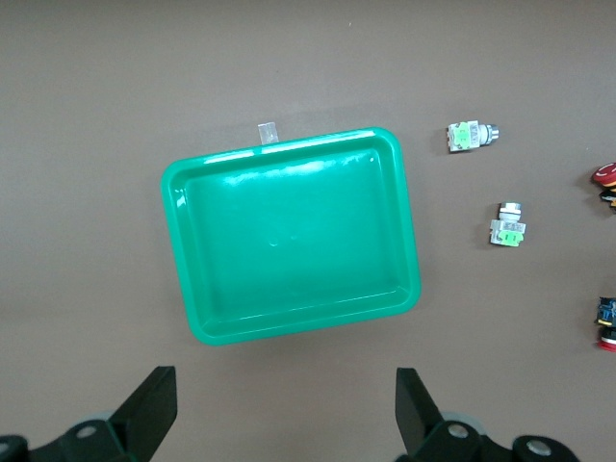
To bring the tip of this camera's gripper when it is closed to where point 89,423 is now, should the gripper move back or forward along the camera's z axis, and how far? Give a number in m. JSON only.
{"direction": "back", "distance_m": 0.059}

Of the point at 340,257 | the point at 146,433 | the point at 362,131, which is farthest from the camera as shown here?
the point at 340,257

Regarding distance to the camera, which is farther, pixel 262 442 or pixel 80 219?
pixel 262 442

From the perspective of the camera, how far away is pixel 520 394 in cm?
59.0

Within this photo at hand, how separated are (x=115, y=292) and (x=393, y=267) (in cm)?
41.2

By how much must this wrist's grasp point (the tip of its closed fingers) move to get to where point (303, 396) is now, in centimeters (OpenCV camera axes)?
(-0.1, 18.8, 41.4)

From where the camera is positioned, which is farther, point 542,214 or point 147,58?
point 542,214

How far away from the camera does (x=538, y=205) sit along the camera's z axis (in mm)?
554

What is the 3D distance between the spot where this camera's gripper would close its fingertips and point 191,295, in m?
0.38

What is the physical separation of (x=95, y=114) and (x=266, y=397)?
0.48 m

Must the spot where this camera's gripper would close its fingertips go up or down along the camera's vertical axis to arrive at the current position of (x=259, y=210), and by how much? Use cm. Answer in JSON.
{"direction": "up", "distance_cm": 9.8}

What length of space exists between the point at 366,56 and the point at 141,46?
0.31m

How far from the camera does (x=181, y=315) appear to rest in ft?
1.82

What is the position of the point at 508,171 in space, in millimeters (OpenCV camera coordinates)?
(291, -93, 547)

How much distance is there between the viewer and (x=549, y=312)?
0.57 meters

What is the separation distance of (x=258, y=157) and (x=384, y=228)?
8.15 inches

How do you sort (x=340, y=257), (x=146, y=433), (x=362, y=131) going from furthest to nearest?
(x=340, y=257), (x=362, y=131), (x=146, y=433)

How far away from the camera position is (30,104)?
1.673 ft

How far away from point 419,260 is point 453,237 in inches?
2.43

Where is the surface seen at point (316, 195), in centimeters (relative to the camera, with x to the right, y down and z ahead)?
(0.7, -5.6, 53.8)

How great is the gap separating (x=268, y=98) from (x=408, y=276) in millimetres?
319

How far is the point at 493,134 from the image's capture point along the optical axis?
0.53 meters

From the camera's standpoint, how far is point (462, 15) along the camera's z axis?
1.693 feet

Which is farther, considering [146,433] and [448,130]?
[448,130]

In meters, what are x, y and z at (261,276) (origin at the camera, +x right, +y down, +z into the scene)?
(-0.073, 0.061, 0.551)

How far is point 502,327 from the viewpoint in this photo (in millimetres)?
575

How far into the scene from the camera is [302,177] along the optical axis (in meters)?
0.53
